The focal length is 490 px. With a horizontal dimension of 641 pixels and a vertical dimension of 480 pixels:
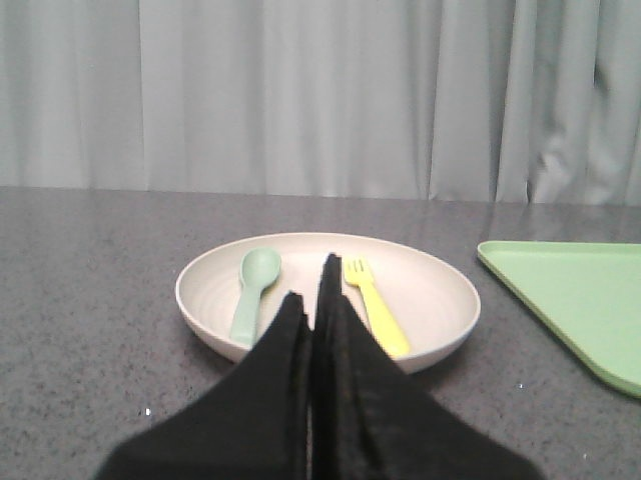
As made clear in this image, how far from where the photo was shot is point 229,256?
43.7cm

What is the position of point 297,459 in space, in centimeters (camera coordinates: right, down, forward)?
(-0.3, 3.2, 6.5)

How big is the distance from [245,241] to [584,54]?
610 millimetres

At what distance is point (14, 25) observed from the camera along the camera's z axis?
69.1cm

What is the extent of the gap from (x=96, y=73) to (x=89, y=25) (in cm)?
6.5

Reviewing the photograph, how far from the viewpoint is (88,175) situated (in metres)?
0.754

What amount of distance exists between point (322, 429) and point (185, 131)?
0.703 m

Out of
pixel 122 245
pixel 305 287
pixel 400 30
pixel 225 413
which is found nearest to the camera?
pixel 225 413

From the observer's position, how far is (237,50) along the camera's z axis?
71.5 cm

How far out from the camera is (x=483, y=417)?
0.279 metres

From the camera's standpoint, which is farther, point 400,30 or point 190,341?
point 400,30

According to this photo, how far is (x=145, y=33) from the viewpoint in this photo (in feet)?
2.298

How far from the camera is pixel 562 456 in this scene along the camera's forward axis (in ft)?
0.828

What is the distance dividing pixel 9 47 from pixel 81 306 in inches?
19.91

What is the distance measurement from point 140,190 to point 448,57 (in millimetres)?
506

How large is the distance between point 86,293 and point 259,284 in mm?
144

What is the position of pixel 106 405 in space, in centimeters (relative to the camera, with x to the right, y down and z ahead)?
(-12.0, 10.5, 27.6)

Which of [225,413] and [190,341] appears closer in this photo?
[225,413]

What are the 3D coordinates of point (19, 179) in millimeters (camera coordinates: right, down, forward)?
(-460, -59, 754)

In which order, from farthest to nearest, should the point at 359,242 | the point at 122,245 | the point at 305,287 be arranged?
the point at 122,245 > the point at 359,242 > the point at 305,287

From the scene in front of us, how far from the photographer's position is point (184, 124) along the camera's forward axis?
2.420ft

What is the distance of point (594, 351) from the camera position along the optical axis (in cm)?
35.0

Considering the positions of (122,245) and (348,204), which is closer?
(122,245)
